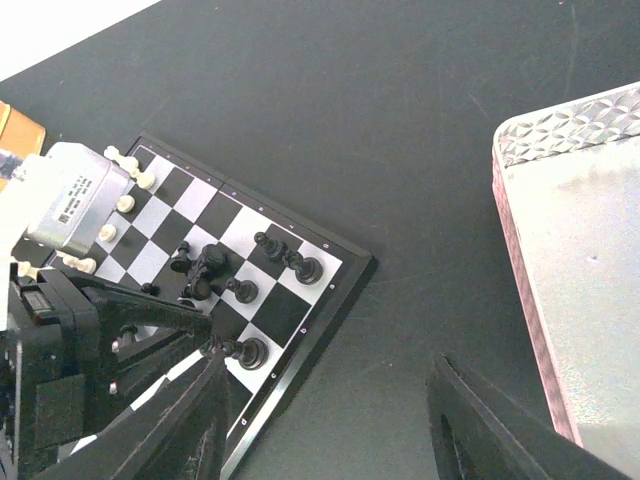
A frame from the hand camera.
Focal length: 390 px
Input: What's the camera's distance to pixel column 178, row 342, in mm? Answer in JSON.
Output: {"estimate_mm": 219}
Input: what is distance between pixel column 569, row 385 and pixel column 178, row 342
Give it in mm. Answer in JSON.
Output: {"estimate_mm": 201}
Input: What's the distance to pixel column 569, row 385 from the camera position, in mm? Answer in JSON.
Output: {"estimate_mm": 185}
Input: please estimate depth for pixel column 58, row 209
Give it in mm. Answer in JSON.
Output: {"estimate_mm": 152}
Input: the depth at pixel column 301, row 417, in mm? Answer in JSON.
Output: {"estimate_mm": 231}
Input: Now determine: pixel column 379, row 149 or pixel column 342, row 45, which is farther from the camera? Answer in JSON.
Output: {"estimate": "pixel column 342, row 45"}
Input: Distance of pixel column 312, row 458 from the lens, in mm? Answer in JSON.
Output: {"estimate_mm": 220}
